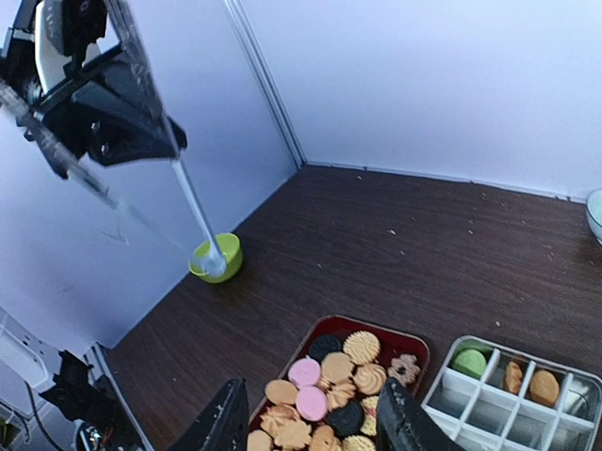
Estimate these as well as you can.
Say left or right: where is the gripper relative to the metal tray near x=482, y=417 in the picture?
Answer: Left
If the goal is alignment with the red tray near x=396, y=343, is the correct sideways move for the gripper right or left?
Answer: Right
Toward which side of the frame must the nut-flecked cookie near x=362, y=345 be moved to get to the metal tray near x=482, y=417? Say left or right.
Answer: Right
To end up at the nut-flecked cookie, does the metal tray near x=482, y=417 have to move farther from the camera or closer to it?
Answer: Farther
